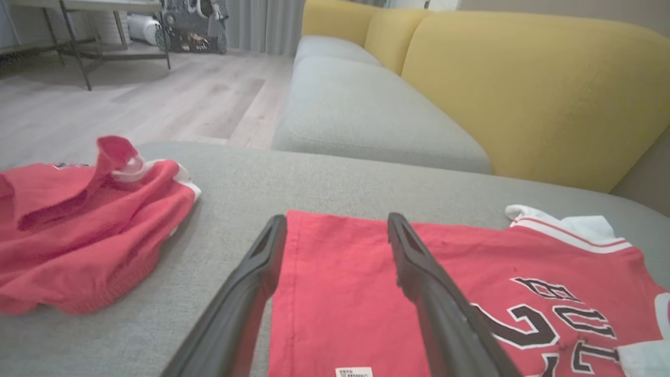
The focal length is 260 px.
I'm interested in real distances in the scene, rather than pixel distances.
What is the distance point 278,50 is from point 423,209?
144.42 inches

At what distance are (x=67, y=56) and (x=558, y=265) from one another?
3.147 m

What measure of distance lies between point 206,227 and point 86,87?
1974mm

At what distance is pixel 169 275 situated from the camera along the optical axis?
20.7cm

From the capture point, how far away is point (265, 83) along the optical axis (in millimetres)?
2084

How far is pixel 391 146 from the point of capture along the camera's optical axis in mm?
595

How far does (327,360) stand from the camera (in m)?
0.173

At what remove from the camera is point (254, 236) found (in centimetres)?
25.1

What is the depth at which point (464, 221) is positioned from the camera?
31.8cm

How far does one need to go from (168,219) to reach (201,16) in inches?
131.21

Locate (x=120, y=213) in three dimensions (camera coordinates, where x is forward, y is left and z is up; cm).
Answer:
(20.6, 17.7, -1.1)

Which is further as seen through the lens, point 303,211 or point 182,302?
point 303,211

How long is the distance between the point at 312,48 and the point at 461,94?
1210 millimetres

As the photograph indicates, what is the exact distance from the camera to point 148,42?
2600mm

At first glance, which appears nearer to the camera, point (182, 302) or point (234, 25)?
point (182, 302)

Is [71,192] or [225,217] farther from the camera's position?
[225,217]

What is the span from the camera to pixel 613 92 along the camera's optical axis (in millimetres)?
485

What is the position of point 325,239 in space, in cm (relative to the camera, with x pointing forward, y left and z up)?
(24.5, 0.9, -3.8)

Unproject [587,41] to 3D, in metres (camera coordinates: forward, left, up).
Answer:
(0.501, -0.530, 0.332)

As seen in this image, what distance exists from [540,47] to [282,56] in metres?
3.179

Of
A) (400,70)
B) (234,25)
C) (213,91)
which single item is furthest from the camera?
(234,25)

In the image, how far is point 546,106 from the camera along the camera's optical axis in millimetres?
564

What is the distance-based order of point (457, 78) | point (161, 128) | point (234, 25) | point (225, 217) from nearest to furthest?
point (225, 217) → point (457, 78) → point (161, 128) → point (234, 25)
